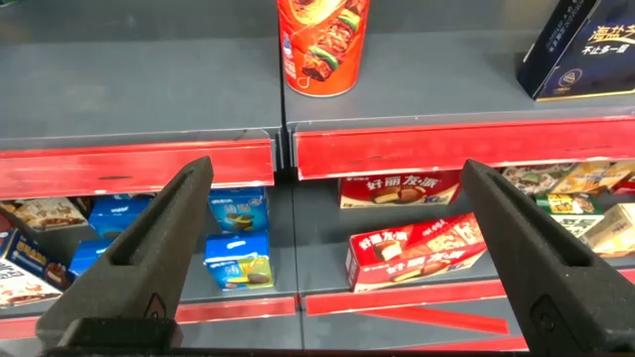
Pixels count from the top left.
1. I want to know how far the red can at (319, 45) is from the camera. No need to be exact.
26 centimeters.
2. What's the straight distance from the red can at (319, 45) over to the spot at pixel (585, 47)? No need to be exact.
21 centimeters.
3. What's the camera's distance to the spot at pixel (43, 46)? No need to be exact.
33 centimeters.
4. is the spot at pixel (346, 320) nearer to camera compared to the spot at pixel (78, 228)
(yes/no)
No.
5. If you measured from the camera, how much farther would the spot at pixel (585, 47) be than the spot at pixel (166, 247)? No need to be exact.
17 centimeters.
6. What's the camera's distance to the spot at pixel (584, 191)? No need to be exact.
70 centimeters.
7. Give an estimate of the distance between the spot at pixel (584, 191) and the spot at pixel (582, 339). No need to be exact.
83 centimeters.
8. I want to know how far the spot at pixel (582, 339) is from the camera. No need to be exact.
7 centimeters.
